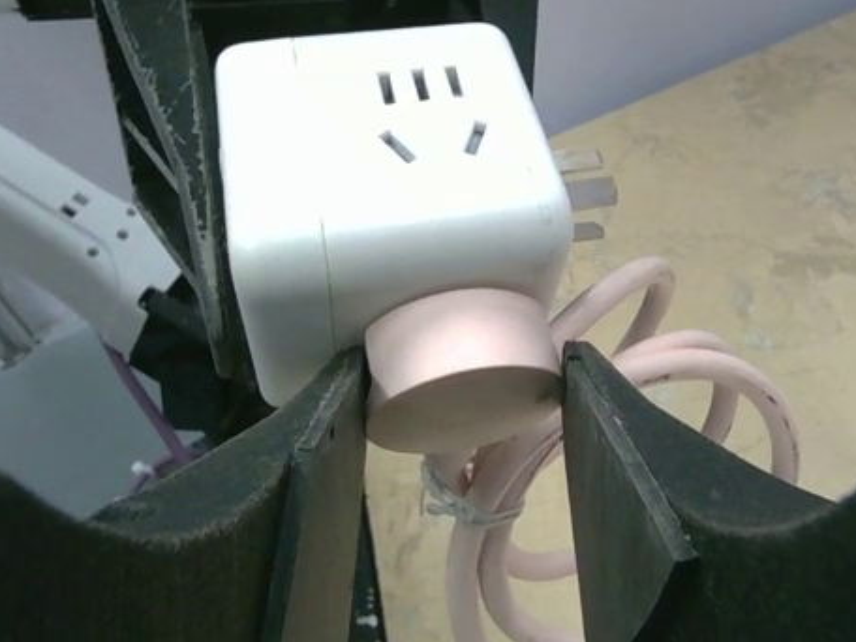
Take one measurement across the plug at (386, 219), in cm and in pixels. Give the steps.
True size ≈ 5.6 cm
Opposite edges: (228, 232), (570, 206)
Size in pixels = √((570 − 228)² + (232 − 206)²) = 343 px
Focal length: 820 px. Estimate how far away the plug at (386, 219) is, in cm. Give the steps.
Depth = focal length × true size / size in pixels = 820 × 5.6 / 343 = 13.4 cm
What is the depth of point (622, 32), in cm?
75.3
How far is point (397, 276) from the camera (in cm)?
13.1
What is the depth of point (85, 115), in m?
0.689
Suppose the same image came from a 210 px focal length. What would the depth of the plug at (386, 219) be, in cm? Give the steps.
Depth = focal length × true size / size in pixels = 210 × 5.6 / 343 = 3.4 cm
